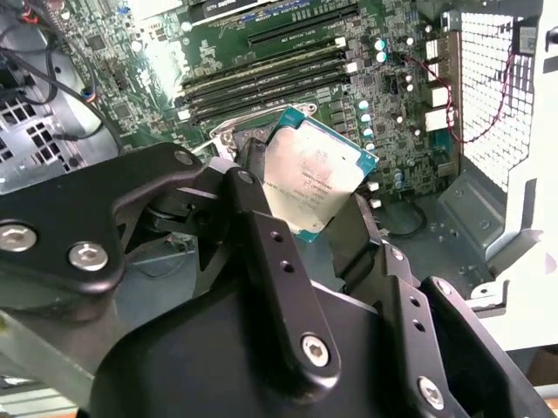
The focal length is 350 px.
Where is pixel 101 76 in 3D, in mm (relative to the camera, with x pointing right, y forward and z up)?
(-156, 303, 115)

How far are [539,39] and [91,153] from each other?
14.73 inches

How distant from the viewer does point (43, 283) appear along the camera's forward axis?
57 mm

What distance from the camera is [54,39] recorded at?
0.288m

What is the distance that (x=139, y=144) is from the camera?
337 millimetres

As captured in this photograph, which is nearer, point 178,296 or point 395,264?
point 395,264

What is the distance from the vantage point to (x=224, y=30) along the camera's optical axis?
0.926 ft

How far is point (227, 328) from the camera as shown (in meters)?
0.068

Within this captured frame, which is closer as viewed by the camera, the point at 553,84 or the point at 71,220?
the point at 71,220

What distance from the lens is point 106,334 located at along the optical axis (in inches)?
2.55

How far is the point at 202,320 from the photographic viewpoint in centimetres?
6.7

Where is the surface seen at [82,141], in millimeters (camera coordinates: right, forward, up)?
(-200, 351, 66)

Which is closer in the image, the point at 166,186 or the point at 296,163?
the point at 166,186

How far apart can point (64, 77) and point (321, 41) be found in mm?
237

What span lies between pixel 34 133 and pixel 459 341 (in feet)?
1.222

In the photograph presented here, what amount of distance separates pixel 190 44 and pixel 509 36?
0.229 m

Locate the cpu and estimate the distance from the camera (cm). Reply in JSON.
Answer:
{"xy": [316, 180], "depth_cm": 15.3}

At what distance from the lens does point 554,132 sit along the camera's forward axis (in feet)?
0.547
